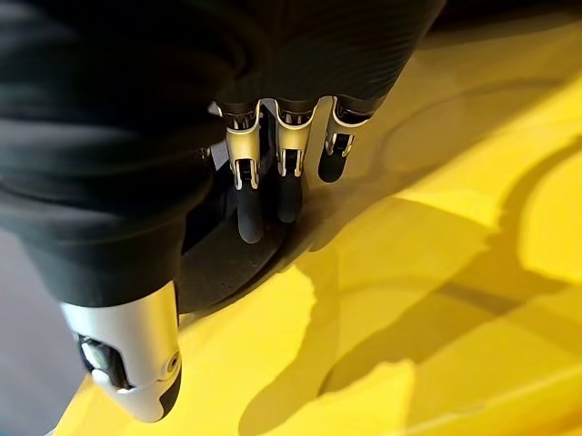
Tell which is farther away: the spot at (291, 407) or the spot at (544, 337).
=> The spot at (291, 407) is farther.
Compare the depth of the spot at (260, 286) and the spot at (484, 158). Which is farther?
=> It would be the spot at (260, 286).
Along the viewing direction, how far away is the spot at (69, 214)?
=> Looks like 5.1 cm.
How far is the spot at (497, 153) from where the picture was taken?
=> 12.5 cm, roughly.
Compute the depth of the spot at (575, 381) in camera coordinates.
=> I'd say 6.8 cm.
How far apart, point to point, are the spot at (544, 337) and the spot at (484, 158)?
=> Best guess: 8.2 cm.
